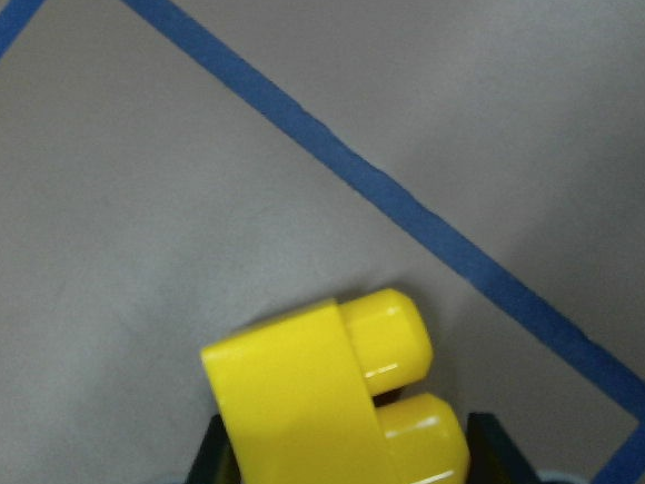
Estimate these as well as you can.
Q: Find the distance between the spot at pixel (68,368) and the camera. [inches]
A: ~6.7 inches
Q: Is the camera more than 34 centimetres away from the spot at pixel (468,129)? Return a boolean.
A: false
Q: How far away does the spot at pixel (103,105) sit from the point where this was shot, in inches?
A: ~6.7 inches
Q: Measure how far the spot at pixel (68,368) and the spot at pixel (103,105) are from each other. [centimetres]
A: ~8.8 centimetres
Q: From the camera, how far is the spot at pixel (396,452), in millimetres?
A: ~135 millimetres
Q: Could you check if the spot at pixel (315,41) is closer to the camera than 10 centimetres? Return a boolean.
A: false
